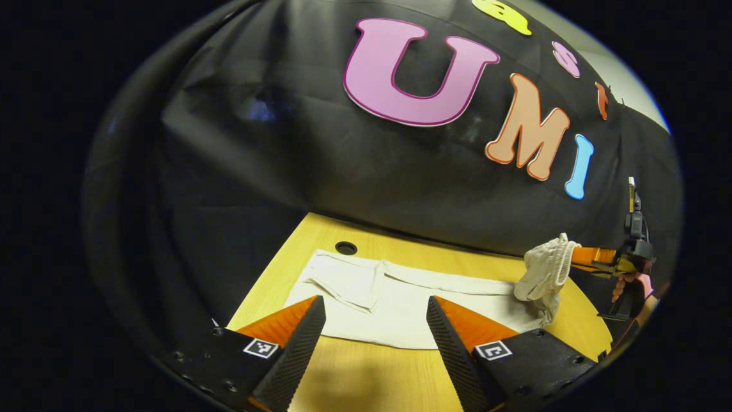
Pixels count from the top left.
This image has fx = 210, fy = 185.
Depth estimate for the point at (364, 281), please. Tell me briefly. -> The point at (364, 281) sits about 40.1 centimetres away.
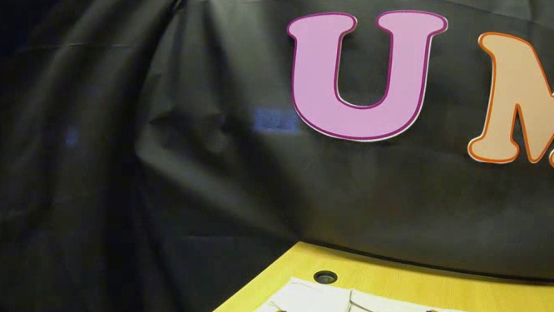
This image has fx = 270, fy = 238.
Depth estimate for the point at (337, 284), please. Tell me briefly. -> The point at (337, 284) sits about 51.4 centimetres away.
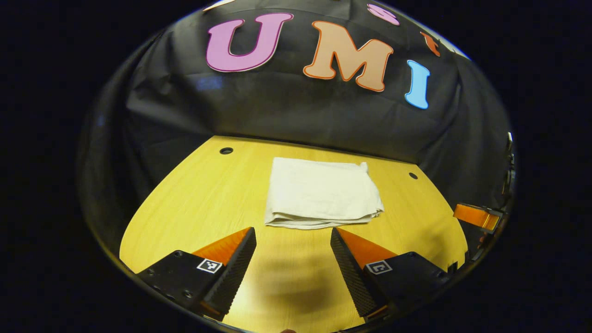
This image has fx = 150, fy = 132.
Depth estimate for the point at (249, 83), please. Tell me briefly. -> The point at (249, 83) sits about 38.4 centimetres away.
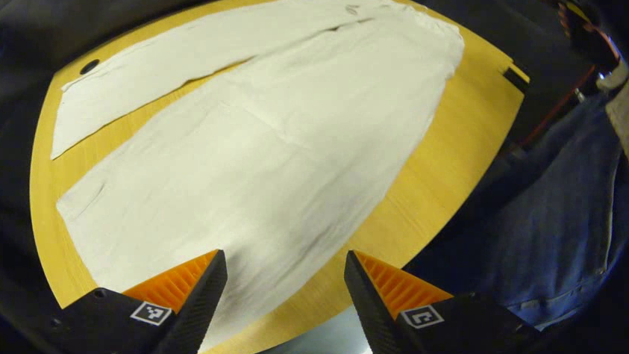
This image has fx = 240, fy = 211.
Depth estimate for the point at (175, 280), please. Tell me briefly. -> The point at (175, 280) sits about 9.6 centimetres away.
